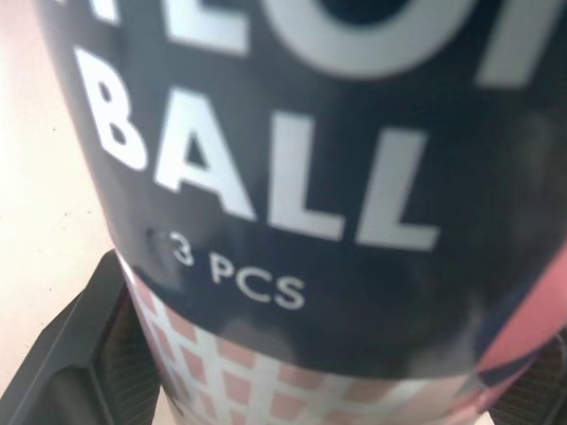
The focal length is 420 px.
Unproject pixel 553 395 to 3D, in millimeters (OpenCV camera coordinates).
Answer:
(39, 26, 60)

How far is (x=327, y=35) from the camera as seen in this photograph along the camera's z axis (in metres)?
0.04

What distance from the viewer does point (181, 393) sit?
0.06 m

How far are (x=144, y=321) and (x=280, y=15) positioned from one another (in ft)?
0.15

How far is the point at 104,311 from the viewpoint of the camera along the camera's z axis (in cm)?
6.0

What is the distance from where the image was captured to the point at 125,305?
62mm

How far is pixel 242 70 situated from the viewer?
0.04 meters

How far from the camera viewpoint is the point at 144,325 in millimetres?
60

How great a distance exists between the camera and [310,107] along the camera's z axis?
38 millimetres

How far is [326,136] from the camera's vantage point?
3.9 cm

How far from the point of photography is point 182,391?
6.0 centimetres

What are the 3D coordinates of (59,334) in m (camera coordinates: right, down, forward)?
(-0.032, 0.017, 0.058)

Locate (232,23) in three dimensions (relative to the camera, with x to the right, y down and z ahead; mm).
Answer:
(-4, -16, 36)

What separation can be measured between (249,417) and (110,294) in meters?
0.03

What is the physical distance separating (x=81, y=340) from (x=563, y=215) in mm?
61
